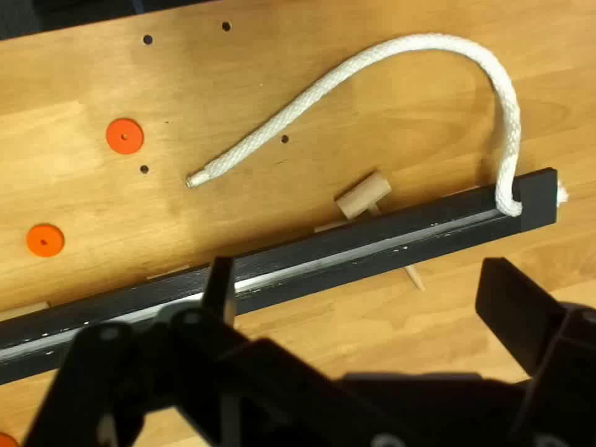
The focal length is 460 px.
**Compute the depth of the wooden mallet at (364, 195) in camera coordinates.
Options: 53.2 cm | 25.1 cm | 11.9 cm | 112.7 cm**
53.2 cm

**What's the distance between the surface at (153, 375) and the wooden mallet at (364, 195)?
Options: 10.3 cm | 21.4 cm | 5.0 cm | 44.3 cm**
44.3 cm

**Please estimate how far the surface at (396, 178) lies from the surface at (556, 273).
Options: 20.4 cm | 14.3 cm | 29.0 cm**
29.0 cm

